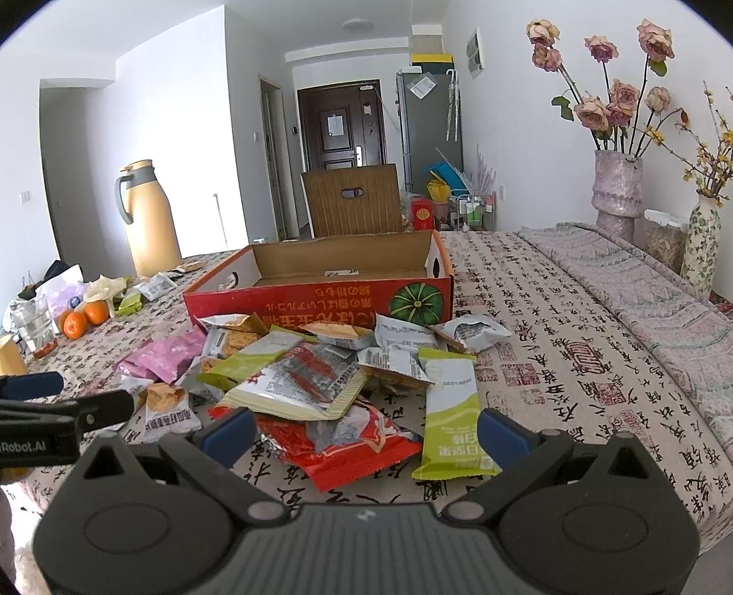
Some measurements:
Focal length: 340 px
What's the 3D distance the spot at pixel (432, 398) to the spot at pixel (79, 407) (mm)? 236mm
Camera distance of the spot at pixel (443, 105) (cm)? 257.4cm
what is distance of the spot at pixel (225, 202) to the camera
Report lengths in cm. 268.5cm
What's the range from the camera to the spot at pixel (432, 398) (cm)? 25.6cm
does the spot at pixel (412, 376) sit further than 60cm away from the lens nope
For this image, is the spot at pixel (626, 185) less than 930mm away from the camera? yep
